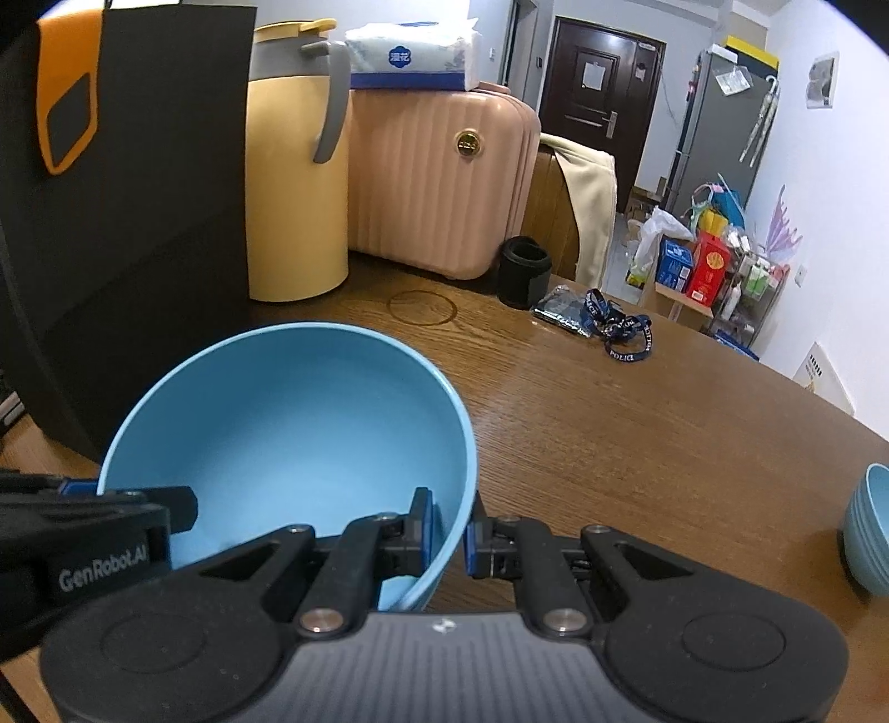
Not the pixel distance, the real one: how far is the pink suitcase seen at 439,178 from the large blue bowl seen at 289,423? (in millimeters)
That's roughly 365 millimeters.
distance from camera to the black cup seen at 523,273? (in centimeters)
It's roughly 46.3 centimeters from the lens.
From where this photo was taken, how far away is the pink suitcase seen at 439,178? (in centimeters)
I'd say 43.0 centimeters.
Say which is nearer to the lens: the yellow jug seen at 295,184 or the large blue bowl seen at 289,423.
The closer one is the large blue bowl.
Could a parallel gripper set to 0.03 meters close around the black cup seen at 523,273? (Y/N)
N
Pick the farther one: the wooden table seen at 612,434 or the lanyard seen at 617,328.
The lanyard is the farther one.
